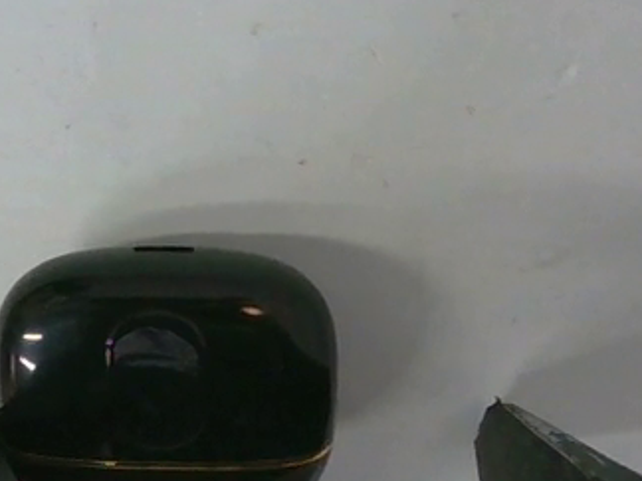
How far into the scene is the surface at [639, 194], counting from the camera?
The camera is 14.3 cm from the surface at [639, 194].

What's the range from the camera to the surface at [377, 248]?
It's roughly 14.2 cm from the lens.

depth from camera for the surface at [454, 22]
It's 13.5 cm away.

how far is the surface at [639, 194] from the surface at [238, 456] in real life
My estimate is 7.7 cm.

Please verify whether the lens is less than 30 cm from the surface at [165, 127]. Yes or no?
Yes.

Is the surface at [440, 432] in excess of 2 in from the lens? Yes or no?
Yes.

